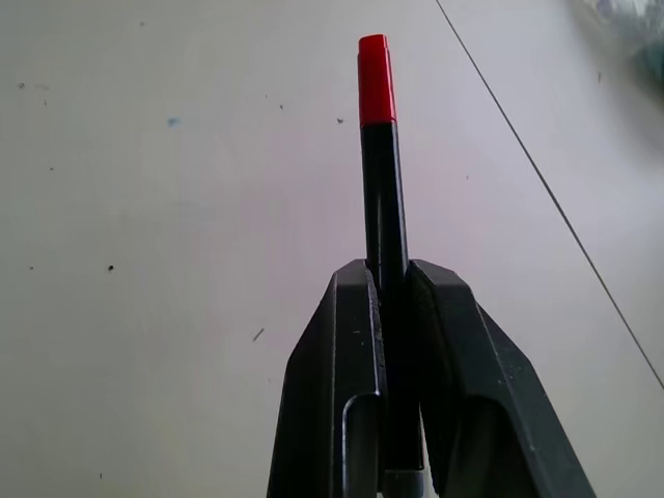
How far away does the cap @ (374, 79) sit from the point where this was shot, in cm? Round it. 10
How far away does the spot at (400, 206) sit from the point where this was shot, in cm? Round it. 10
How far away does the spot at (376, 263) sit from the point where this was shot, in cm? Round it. 9
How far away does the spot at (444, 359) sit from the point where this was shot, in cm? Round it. 6
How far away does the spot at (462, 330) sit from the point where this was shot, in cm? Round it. 7
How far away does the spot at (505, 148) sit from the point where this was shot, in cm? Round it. 27
